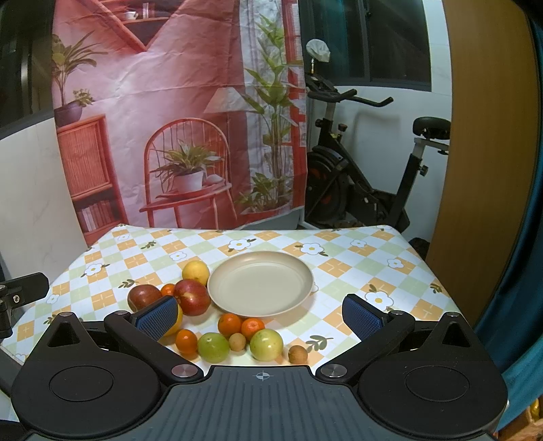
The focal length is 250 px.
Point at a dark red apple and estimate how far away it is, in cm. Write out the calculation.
Position in the image: (191, 294)
Opposite edges: (182, 279), (202, 313)
Size in the image = √((202 − 182)² + (313 − 279)²) = 39 px
Physical size ≈ 6.7 cm
Depth = focal length × physical size / size in the image = 250 × 6.7 / 39 = 42.9 cm
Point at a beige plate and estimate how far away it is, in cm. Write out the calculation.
Position in the image: (257, 284)
Opposite edges: (207, 284), (313, 284)
Size in the image = 313 − 207 = 106 px
Physical size ≈ 19.5 cm
Depth = focal length × physical size / size in the image = 250 × 19.5 / 106 = 46.0 cm
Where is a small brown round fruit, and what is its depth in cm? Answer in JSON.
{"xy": [142, 296], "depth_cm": 39.1}
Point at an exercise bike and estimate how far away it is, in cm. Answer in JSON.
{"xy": [340, 196], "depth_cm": 144.6}
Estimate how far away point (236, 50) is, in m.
0.948
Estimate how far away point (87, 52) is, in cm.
59.9
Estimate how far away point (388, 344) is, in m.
0.066
